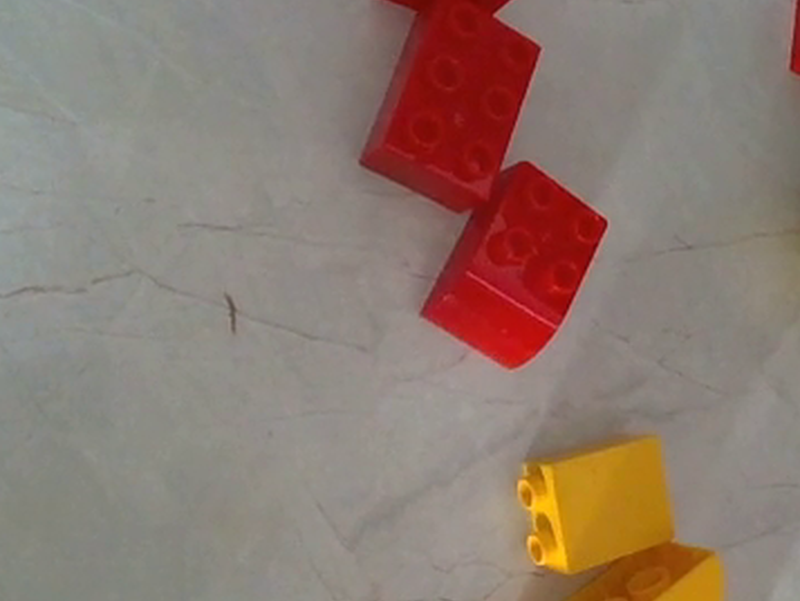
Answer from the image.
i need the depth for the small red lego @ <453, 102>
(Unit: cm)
22.7 centimetres.
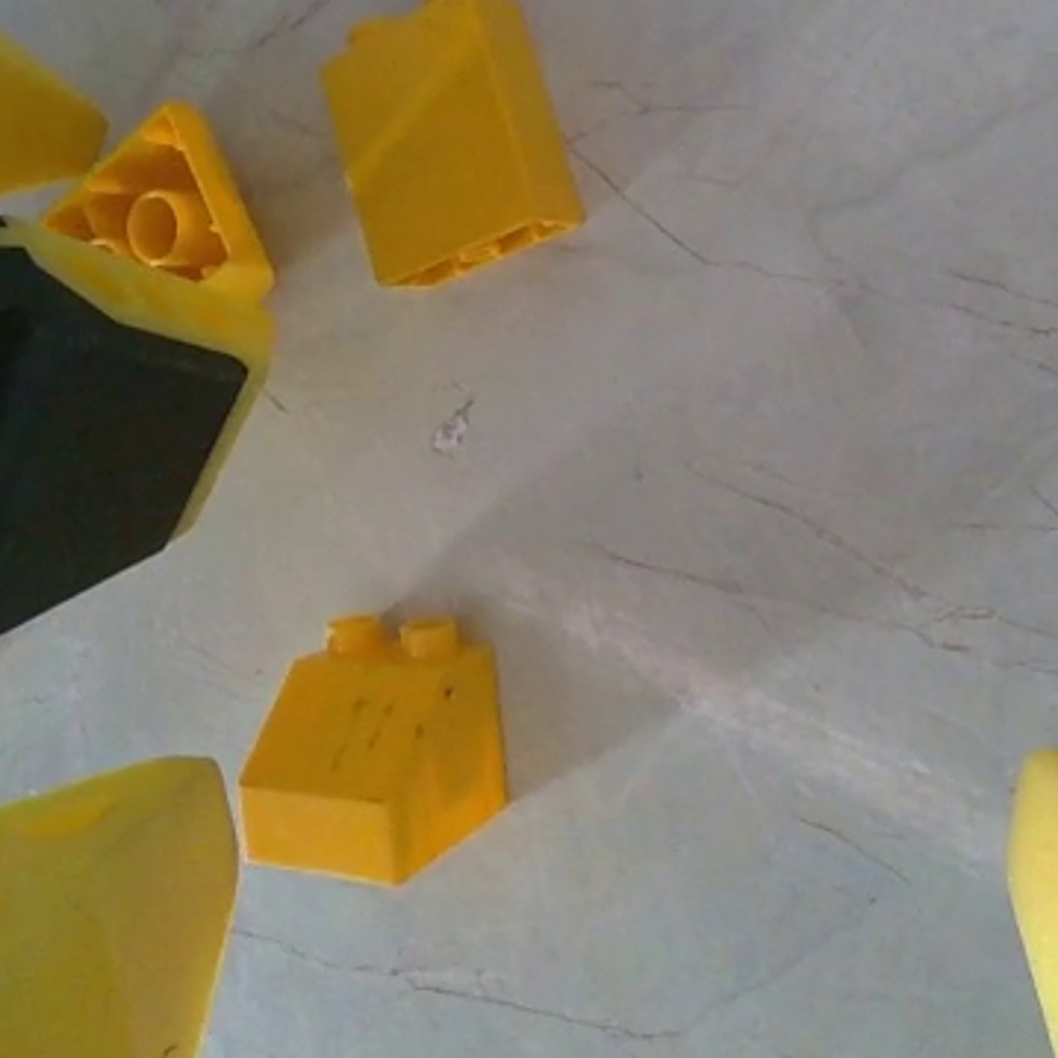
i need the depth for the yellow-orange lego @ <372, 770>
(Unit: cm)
17.7 centimetres.
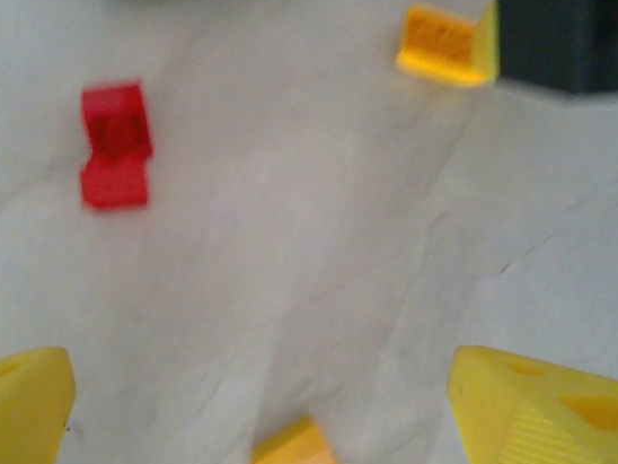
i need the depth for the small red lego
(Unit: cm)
21.5 centimetres.
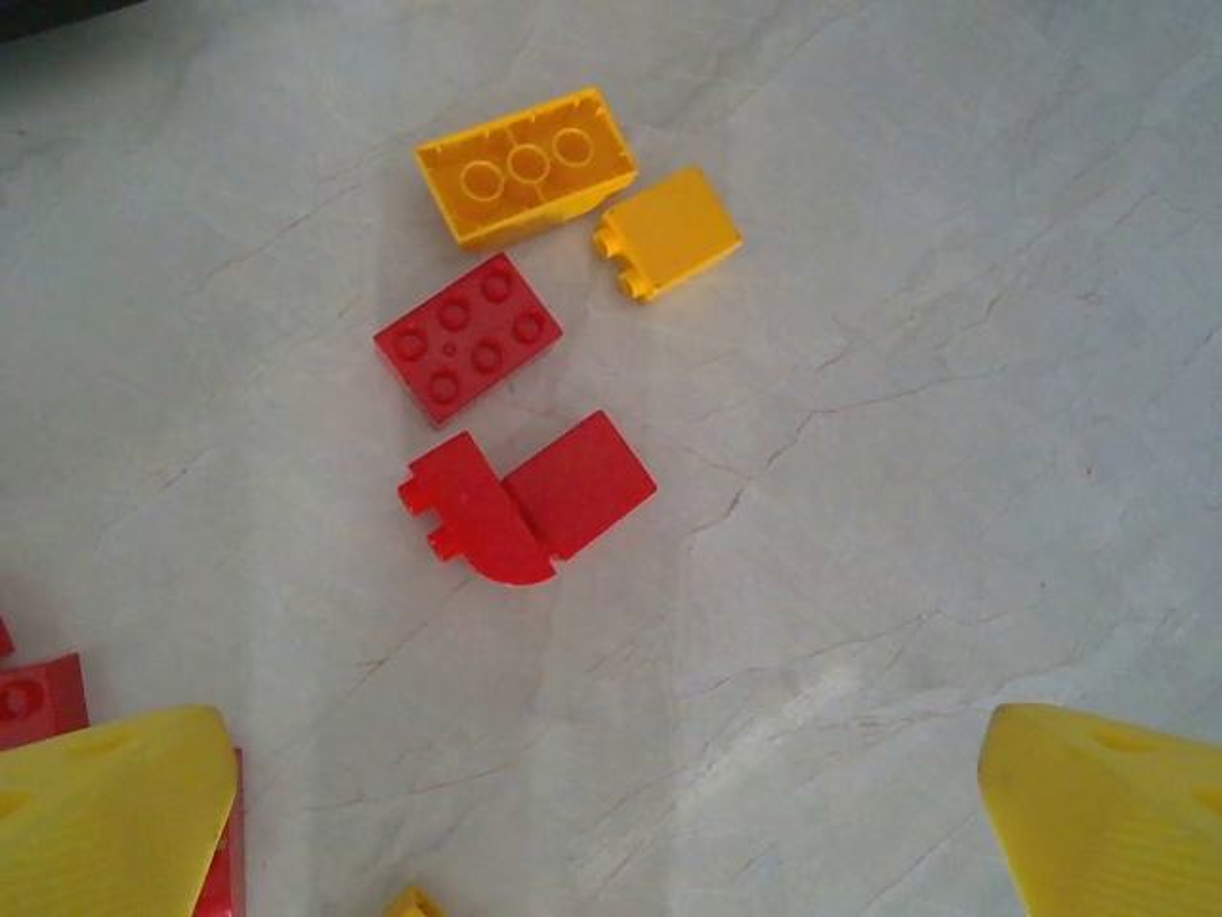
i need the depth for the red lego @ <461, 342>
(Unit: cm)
22.3 centimetres.
